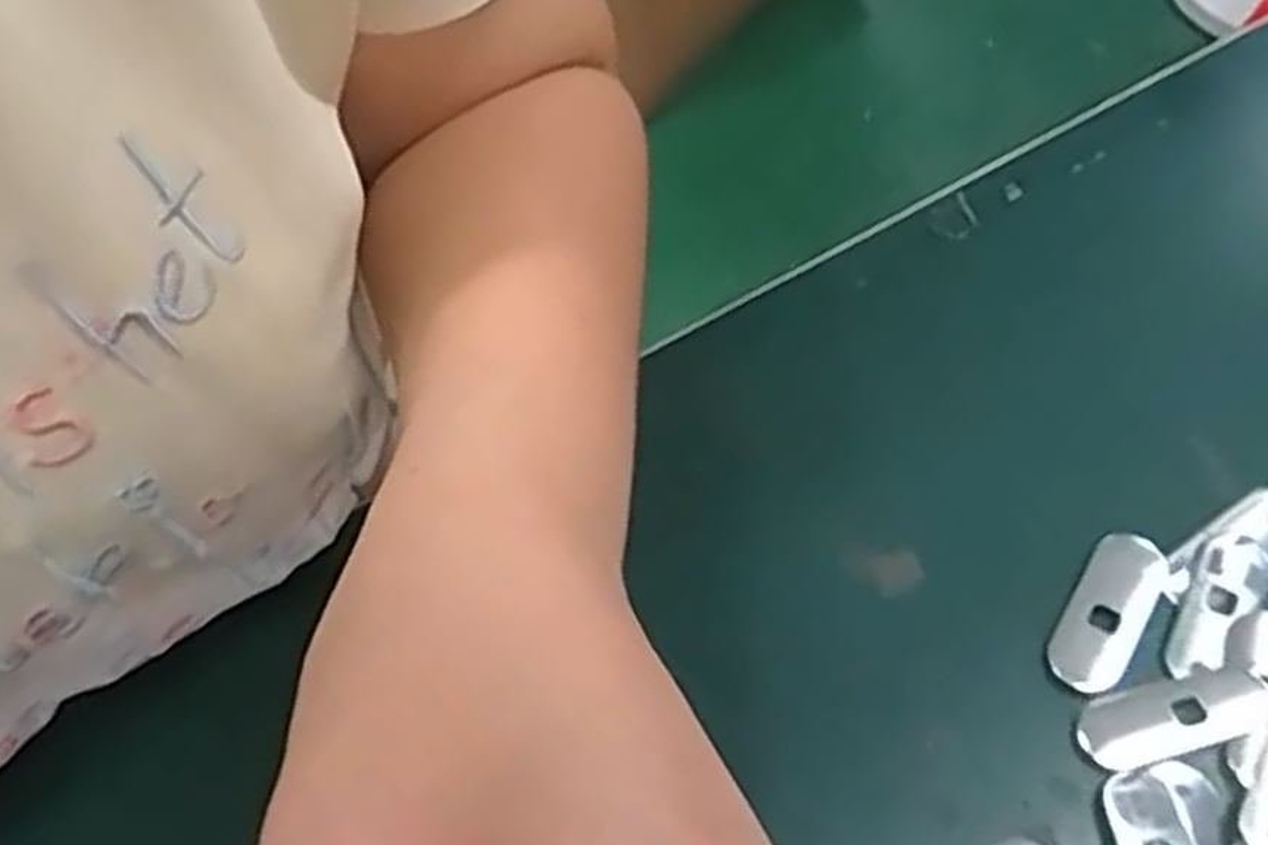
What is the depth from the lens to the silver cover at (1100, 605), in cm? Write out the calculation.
Edges: (1143, 537), (1070, 689)
Physical size across the view ≈ 4.6 cm
Apparent size = sqrt((1143 - 1070)^2 + (689 - 537)^2) = 169 px
Focal length ≈ 1120 px
Depth = focal length * physical size / apparent size = 1120 * 4.6 / 169 = 30.5 cm
